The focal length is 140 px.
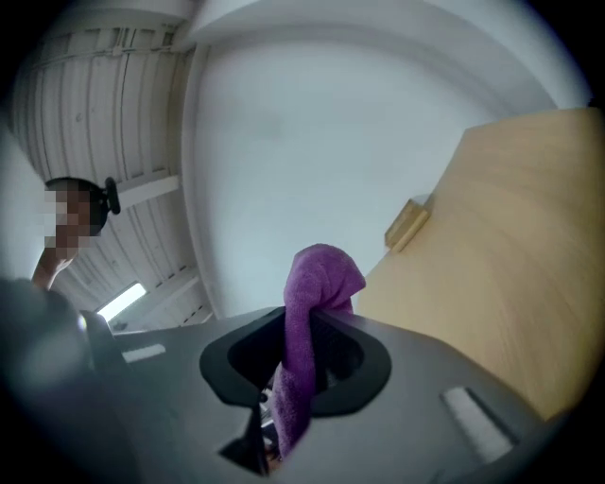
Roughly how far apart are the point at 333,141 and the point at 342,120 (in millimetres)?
104

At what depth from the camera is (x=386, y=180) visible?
56.5 cm

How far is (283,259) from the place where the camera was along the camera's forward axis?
1078 millimetres

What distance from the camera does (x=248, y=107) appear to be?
2.118 feet

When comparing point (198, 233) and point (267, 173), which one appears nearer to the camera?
point (267, 173)

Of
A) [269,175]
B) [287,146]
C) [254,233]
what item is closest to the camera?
[287,146]

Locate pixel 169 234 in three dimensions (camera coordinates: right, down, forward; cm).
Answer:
(-171.7, -0.9, 147.0)

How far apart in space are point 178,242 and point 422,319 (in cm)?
245.3

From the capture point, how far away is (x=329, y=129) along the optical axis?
1.841 ft

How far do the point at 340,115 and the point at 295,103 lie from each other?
238 mm

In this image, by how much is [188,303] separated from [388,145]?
3.526 metres

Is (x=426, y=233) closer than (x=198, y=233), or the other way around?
(x=426, y=233)

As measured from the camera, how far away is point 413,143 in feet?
1.444

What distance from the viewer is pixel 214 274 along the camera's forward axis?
1877 millimetres

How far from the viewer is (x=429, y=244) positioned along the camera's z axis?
1.272 feet

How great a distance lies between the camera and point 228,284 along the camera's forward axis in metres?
1.783

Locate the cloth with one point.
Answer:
[321,284]

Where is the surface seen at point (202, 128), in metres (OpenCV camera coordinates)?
(-0.787, -0.855, 0.839)
